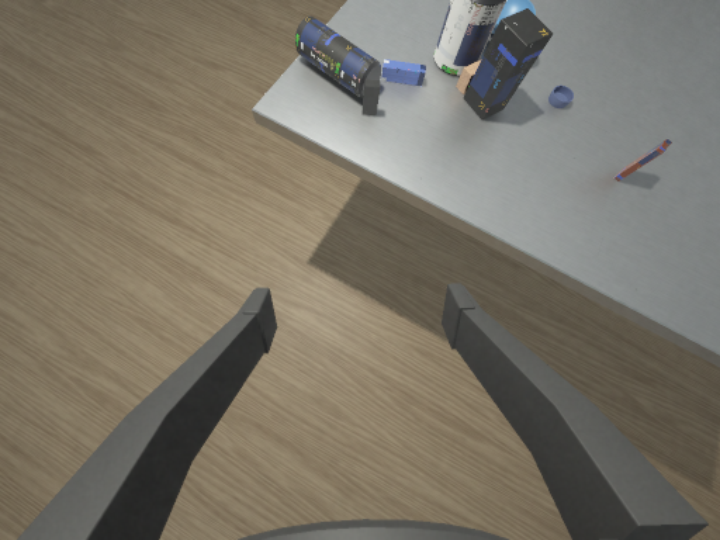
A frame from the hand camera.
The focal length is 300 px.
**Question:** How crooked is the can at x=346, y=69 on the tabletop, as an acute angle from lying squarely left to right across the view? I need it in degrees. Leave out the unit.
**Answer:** 40

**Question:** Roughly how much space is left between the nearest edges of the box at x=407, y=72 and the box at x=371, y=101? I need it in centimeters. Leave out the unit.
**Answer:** 5.8

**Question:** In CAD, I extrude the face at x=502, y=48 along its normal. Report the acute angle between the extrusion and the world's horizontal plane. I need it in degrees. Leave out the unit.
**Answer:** 0

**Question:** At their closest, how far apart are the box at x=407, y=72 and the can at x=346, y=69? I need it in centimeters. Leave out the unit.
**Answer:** 1.2

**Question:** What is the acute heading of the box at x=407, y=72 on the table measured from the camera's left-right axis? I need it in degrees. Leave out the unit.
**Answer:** 6

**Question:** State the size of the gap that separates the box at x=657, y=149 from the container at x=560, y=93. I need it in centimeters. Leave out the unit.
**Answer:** 13.3

